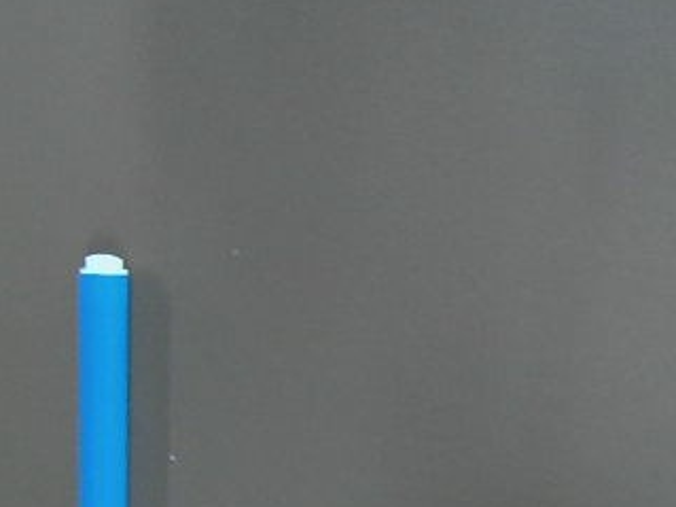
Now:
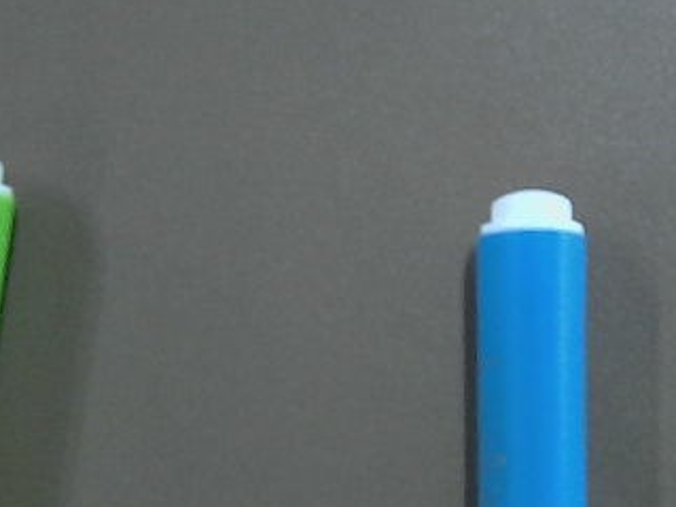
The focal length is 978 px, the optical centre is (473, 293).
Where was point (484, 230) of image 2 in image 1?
[81, 271]
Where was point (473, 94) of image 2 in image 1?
[91, 207]
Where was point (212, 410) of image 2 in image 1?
out of view
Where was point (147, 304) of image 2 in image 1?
out of view
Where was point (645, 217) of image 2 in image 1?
[167, 266]
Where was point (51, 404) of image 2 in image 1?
out of view
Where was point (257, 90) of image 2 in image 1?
out of view
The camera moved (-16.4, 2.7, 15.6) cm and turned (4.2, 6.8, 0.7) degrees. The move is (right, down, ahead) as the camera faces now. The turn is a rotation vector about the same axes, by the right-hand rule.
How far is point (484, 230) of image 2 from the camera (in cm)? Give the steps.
Same point in image 1: (81, 271)
Lens distortion: small
With the camera's turn undone = (81, 271) rotated by (-4.2, -6.8, -0.7) degrees = (-62, 349)
Disparity in x = -62 − 484 = -546 px
Pixels from centre = -62 − 473 = -535 px
Depth = (focal length × move right − pixels from centre × move ahead) ÷ disparity = (978 × (-16.4) − (-535) × 15.6) ÷ (-546) = (-16039.2 − (-8346)) ÷ (-546) = -7693.2 ÷ (-546) = 14.1 cm
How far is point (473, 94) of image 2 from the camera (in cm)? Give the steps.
Same point in image 1: (91, 207)
Lens distortion: small
With the camera's turn undone = (91, 207) rotated by (-4.2, -6.8, -0.7) degrees = (-49, 282)
Disparity in x = -49 − 473 = -522 px
Pixels from centre = -49 − 473 = -522 px
Depth = (focal length × move right − pixels from centre × move ahead) ÷ disparity = (978 × (-16.4) − (-522) × 15.6) ÷ (-522) = (-16039.2 − (-8143.2)) ÷ (-522) = -7896 ÷ (-522) = 15.1 cm
